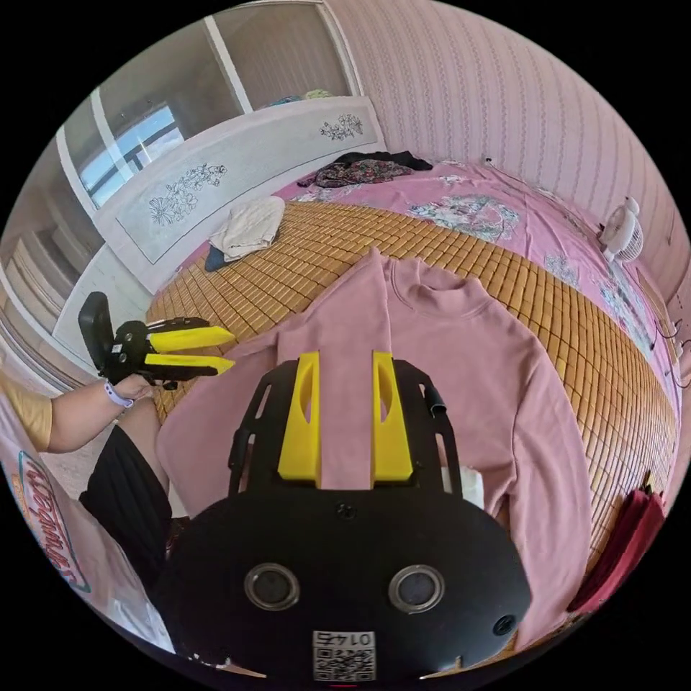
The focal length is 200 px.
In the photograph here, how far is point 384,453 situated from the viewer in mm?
64

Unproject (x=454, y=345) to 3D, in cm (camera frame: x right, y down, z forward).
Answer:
(15.3, -1.1, 26.5)

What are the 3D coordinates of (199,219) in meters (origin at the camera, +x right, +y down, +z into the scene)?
(-0.703, -0.636, 0.677)

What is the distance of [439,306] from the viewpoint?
0.29 meters

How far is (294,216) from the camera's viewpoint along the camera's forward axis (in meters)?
0.63

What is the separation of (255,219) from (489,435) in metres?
0.81

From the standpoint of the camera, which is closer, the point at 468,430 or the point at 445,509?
the point at 445,509

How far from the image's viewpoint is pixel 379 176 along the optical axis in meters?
0.68

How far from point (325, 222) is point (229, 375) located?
523 millimetres

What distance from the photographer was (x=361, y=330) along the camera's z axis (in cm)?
30.4

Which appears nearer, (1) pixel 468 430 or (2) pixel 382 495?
(2) pixel 382 495

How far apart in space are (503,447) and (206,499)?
43.5 centimetres

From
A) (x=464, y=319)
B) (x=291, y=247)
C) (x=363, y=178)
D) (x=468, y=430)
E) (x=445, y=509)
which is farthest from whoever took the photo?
(x=363, y=178)

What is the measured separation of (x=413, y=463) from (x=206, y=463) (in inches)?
13.85

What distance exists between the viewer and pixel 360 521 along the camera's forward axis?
4.2 centimetres

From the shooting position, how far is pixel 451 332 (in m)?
0.28

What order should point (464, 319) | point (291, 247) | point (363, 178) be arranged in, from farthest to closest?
point (363, 178)
point (291, 247)
point (464, 319)

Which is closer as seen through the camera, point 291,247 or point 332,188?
point 291,247

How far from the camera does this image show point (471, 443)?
0.653 feet

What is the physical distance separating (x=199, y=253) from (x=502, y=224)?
1.19m

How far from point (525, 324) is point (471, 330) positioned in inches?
4.70

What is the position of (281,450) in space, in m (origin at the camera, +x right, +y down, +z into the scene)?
(-0.023, 0.034, 0.065)

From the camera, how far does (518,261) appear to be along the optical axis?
33.1 centimetres
